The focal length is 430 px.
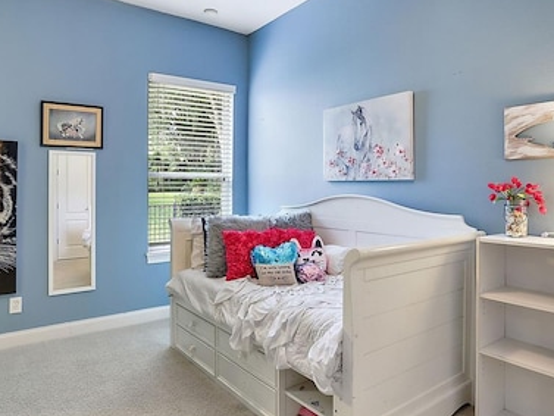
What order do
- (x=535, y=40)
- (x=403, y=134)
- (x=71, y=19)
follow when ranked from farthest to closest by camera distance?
(x=71, y=19) → (x=403, y=134) → (x=535, y=40)

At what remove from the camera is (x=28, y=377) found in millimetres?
2949

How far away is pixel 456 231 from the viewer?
2400 mm

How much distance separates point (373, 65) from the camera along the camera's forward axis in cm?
307

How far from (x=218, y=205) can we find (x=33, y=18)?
2166mm

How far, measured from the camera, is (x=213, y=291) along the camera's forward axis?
2.72m

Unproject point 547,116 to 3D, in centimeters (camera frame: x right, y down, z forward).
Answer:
(137, -46, 204)

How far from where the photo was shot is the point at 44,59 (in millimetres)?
3617

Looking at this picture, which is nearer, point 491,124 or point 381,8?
point 491,124

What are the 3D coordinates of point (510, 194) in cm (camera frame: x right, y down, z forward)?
(117, -7, 203)

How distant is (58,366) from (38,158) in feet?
5.28

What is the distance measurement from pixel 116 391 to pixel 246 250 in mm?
1116

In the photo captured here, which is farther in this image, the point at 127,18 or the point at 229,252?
the point at 127,18

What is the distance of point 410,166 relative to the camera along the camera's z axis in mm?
2775

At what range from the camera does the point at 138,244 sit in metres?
4.07

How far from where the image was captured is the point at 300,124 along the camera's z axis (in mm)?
3879

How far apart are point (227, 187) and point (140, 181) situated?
88 cm

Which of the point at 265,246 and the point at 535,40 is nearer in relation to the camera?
the point at 535,40

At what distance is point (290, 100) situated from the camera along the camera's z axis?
3993mm

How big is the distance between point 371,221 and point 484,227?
2.75ft

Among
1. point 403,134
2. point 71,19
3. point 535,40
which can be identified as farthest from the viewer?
point 71,19

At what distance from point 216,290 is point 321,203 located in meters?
1.21

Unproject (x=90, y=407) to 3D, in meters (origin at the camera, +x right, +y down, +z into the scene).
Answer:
(-1.01, 1.10, 2.51)
